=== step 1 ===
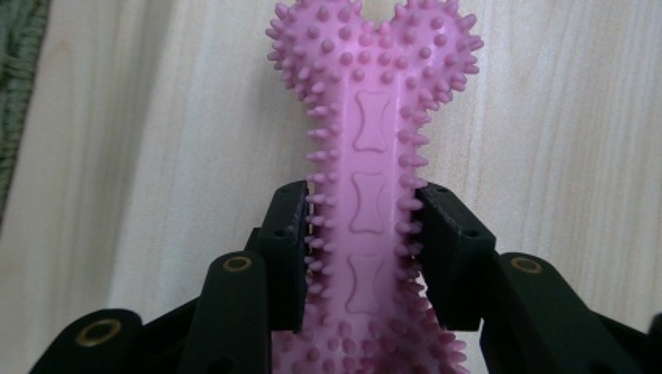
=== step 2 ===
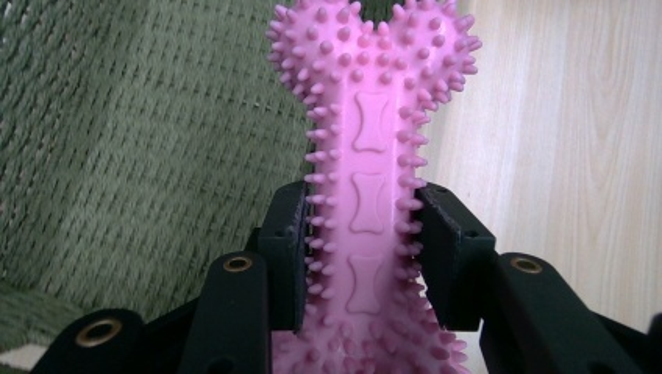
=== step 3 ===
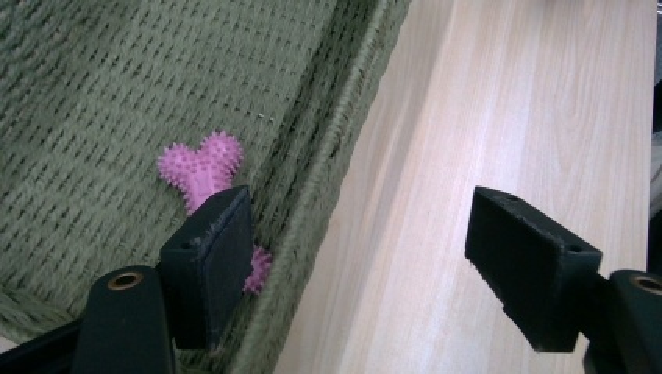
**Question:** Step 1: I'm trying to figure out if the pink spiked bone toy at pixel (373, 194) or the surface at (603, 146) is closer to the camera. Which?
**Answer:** The pink spiked bone toy at pixel (373, 194)

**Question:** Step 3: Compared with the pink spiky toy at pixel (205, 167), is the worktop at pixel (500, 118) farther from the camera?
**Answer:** Yep

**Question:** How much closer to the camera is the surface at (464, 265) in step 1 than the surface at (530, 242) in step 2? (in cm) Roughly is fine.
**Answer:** 19 centimetres

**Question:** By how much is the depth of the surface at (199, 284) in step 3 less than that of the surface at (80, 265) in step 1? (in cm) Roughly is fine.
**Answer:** 5 centimetres

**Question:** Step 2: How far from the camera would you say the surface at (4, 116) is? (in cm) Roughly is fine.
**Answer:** 23 centimetres

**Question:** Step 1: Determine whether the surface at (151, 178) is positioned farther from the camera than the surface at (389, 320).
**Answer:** Yep

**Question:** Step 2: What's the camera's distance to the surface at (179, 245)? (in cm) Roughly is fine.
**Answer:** 26 centimetres

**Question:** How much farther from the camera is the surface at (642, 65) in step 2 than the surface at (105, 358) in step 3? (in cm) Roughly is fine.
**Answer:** 24 centimetres

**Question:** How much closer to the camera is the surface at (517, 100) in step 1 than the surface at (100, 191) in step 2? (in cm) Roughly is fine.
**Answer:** 14 centimetres

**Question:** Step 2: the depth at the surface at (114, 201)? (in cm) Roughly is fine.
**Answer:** 26 centimetres

